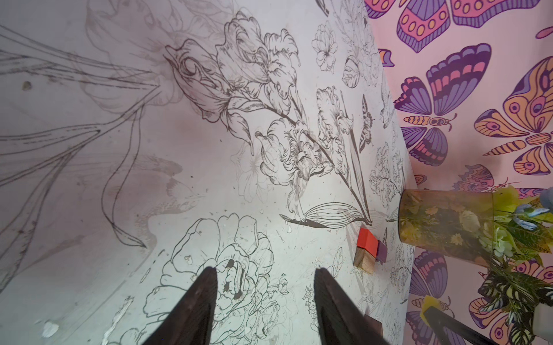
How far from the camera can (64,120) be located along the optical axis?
0.093 m

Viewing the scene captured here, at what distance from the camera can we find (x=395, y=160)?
1.635 feet

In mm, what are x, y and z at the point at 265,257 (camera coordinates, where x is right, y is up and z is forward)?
(-2, -79, 186)

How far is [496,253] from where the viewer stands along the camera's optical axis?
16.34 inches

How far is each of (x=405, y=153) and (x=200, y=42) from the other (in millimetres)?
620

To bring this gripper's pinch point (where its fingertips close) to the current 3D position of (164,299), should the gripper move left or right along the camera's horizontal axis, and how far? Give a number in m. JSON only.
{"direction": "left", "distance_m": 0.066}

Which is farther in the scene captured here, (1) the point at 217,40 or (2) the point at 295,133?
(2) the point at 295,133

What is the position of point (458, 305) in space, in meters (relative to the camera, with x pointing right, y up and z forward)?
(0.592, -0.395, 0.599)

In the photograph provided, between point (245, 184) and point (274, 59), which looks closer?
point (245, 184)

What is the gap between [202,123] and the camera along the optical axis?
5.53 inches

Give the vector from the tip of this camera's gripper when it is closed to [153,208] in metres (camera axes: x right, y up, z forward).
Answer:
(-0.070, 0.028, 0.025)

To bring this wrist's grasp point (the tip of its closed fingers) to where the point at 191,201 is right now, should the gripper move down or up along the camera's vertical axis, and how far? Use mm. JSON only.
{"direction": "up", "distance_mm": 30}

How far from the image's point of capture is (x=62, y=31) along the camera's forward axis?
0.092 metres

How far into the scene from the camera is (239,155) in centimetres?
16.3

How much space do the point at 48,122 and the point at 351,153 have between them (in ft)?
1.066

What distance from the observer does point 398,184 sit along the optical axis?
52.1 centimetres

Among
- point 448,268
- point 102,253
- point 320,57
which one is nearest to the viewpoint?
point 102,253

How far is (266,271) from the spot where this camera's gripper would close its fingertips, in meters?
0.102

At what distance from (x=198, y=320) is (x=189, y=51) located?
5.71 inches

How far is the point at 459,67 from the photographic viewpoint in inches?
15.15

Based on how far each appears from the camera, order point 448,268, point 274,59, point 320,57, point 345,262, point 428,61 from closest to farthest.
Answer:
point 274,59 < point 320,57 < point 345,262 < point 428,61 < point 448,268

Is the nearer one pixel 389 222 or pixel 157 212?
pixel 157 212

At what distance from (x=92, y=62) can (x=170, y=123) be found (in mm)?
45

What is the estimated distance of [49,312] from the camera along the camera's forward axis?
3.58 inches

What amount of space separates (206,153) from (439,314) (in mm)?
351

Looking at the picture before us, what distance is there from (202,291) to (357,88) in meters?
0.347

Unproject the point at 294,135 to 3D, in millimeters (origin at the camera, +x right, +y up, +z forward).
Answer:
(29, 35, 213)
